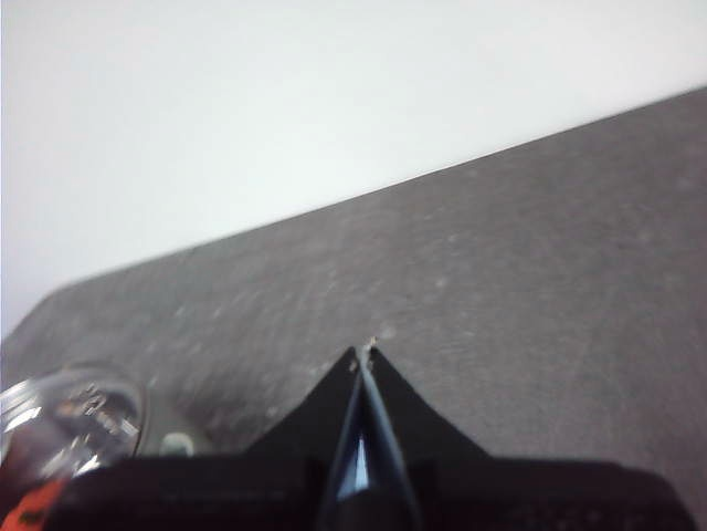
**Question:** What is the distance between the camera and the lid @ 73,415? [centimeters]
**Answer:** 44.2 centimeters

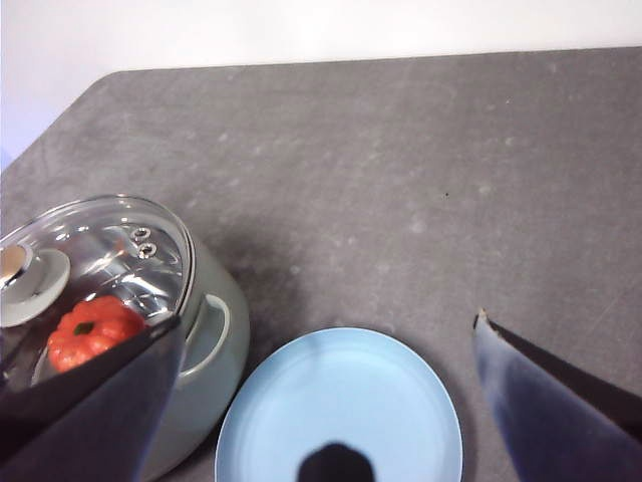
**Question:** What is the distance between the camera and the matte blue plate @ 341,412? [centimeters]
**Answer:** 38.9 centimeters

